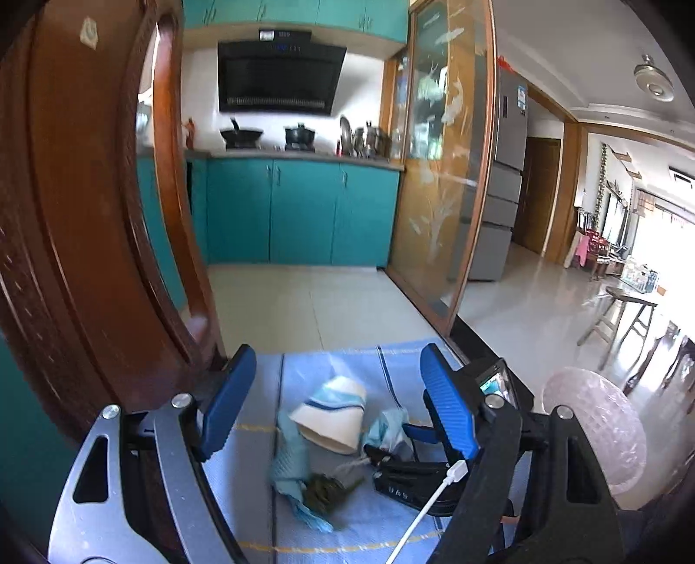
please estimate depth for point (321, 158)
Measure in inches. Maybe 61.7 inches.
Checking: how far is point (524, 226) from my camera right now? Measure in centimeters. About 384.2 centimeters.
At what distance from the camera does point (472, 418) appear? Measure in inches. Roughly 2.7 inches from the viewpoint.
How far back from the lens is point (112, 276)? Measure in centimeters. Roughly 14.3 centimeters.
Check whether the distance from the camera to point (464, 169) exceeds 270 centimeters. No
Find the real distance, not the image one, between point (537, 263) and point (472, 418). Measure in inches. ~158.4 inches
